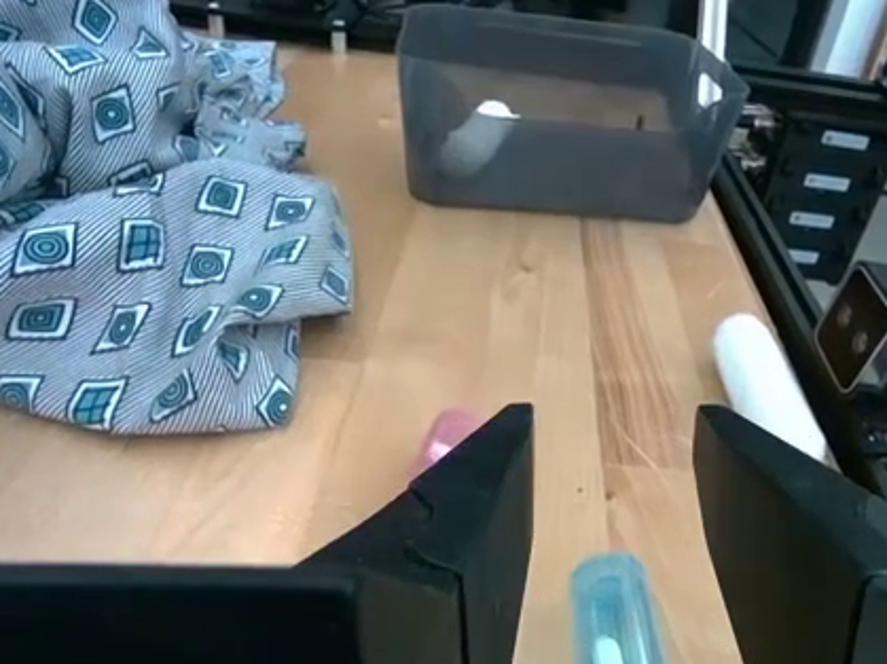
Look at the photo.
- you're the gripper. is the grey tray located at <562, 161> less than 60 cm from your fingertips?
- yes
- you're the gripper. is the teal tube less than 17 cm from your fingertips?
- yes
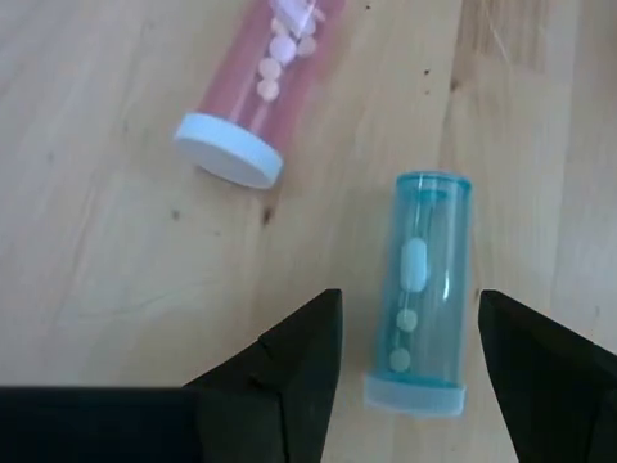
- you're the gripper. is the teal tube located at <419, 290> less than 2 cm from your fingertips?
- yes
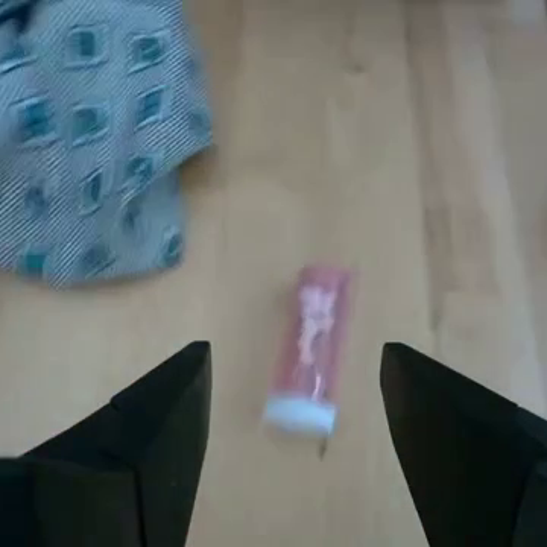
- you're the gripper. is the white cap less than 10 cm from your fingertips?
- yes
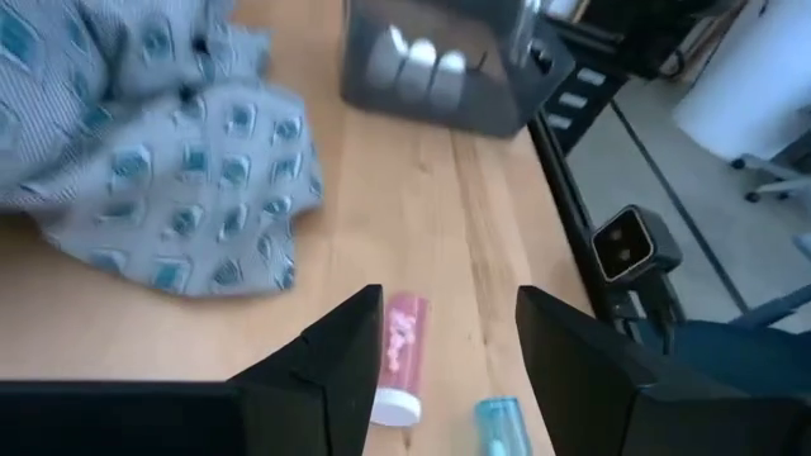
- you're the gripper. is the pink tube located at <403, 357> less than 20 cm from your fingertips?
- yes
